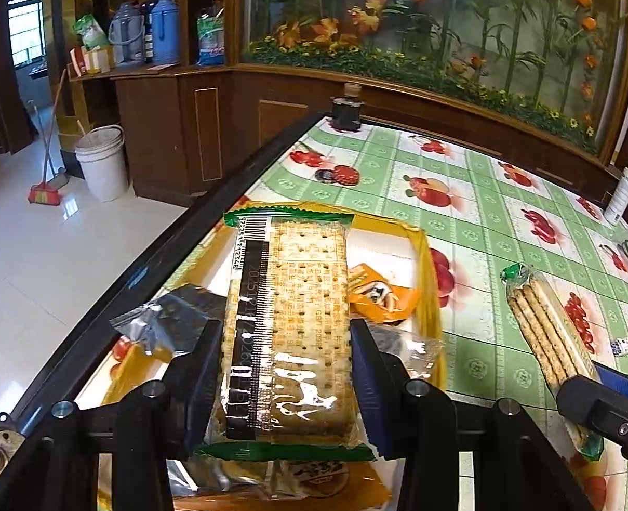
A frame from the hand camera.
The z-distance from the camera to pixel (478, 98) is 108.8 centimeters.
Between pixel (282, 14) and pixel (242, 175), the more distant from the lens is pixel (282, 14).
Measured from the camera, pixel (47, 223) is 138.5 centimeters away.
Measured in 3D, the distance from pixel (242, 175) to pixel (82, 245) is 139.5 centimeters.
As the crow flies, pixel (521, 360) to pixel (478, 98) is 122.7 centimeters.
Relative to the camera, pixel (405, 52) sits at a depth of 108.9 centimeters.
